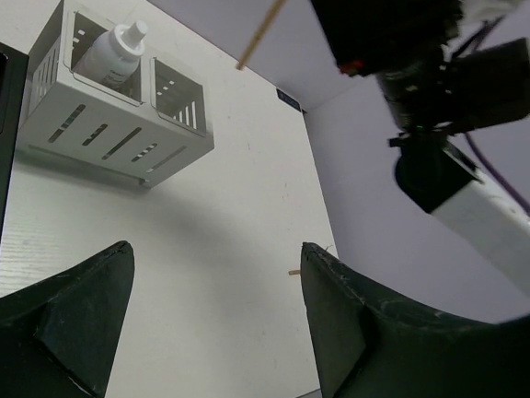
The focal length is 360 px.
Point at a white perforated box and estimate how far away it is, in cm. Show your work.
Location: (142, 131)
Opposite edges: (86, 163), (150, 48)
Size in the image = sqrt((150 - 86)^2 + (163 - 48)^2) = 132 px
Actual size: about 15.3 cm
Depth = focal length * actual size / size in the image = 360 * 15.3 / 132 = 41.7 cm
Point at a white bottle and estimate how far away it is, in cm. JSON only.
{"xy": [111, 60], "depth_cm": 34.0}
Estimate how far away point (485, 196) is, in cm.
34.4
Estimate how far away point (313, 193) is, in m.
0.880
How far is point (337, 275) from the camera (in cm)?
10.3
